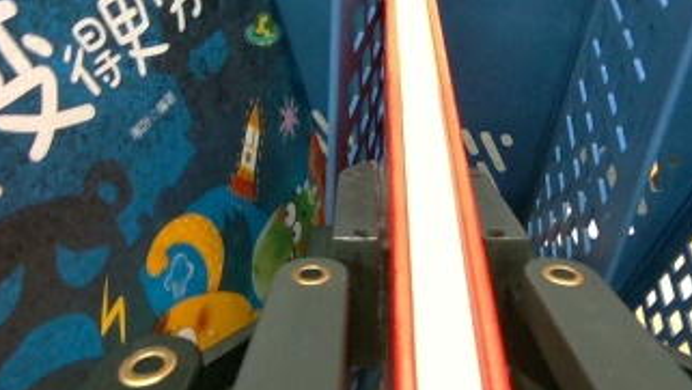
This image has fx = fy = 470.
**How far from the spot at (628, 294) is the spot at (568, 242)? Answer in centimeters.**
~17.0 centimetres

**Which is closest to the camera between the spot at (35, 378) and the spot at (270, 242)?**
The spot at (35, 378)

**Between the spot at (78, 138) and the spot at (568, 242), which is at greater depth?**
The spot at (568, 242)

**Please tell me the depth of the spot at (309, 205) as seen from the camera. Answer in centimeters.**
~26.7 centimetres

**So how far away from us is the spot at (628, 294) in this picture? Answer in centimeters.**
~30.1 centimetres

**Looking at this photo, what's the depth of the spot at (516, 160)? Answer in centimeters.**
~24.9 centimetres

